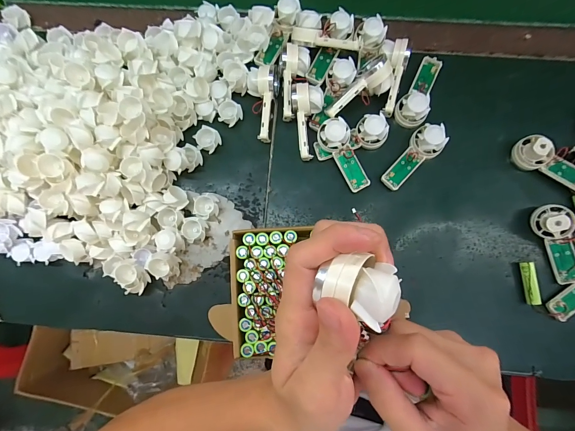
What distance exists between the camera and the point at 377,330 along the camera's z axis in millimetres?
141

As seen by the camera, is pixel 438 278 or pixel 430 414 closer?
pixel 430 414

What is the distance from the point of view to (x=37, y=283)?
1.238ft

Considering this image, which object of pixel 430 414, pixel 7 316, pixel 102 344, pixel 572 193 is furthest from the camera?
pixel 102 344

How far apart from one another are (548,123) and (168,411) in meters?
0.505

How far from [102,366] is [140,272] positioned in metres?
0.676

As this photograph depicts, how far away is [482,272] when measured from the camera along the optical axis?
0.354m

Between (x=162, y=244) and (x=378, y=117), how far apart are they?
11.66 inches

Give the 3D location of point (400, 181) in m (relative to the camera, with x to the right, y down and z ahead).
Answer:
(0.140, -0.042, 0.365)

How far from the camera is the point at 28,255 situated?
37.5 centimetres

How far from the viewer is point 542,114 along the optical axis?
1.173 ft

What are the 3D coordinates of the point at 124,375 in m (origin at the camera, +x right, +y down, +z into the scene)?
(-0.434, 0.427, 0.790)

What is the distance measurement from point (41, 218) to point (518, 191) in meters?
0.569

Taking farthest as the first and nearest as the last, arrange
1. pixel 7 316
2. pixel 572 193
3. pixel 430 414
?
pixel 7 316
pixel 572 193
pixel 430 414

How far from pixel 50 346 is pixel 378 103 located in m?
0.926

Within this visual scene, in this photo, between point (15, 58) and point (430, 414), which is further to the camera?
point (15, 58)

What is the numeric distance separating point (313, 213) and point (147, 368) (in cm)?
76.9

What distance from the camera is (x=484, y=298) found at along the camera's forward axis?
35.3cm

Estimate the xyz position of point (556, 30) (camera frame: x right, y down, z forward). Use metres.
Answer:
(0.344, -0.236, 0.379)

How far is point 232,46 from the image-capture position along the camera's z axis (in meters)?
0.391

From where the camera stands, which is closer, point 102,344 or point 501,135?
point 501,135

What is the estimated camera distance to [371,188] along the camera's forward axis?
368mm

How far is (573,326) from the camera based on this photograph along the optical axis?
0.334m
